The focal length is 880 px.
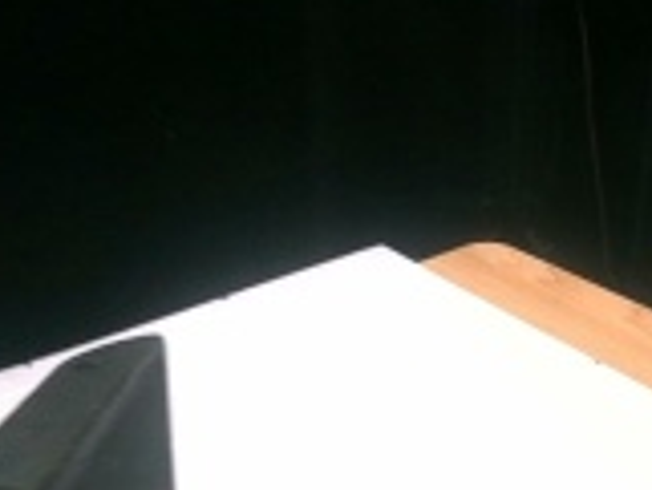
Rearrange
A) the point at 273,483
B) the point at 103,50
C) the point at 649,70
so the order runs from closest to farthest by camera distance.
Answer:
the point at 273,483 < the point at 103,50 < the point at 649,70

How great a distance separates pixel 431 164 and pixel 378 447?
0.94 meters

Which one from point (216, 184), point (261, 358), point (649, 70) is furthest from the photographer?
point (649, 70)

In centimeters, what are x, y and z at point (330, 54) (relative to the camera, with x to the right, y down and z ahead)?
(0.6, -23.7, 114.1)

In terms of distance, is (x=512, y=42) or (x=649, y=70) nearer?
(x=512, y=42)

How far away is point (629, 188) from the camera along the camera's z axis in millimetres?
1585

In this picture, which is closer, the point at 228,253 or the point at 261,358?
the point at 261,358

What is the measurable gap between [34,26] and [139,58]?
0.12 m

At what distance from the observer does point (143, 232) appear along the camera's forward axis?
1021 mm

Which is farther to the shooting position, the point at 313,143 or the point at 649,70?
the point at 649,70

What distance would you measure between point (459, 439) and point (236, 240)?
2.395 ft

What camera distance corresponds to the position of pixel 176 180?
103.4cm

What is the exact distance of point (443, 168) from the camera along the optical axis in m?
1.33

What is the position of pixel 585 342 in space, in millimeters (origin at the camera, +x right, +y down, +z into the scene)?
(155, 58, 518)

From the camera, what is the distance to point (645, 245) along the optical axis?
1.61 m

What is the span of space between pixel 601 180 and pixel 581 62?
21.2cm

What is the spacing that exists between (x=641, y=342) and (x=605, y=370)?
7.6 centimetres

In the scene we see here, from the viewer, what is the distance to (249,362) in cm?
48.5

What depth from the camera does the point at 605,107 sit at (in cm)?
151.8

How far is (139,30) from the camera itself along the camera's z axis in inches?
38.00

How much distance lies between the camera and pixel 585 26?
145.5 cm

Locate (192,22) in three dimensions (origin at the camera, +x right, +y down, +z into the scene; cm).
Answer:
(-14.6, -24.3, 100.5)
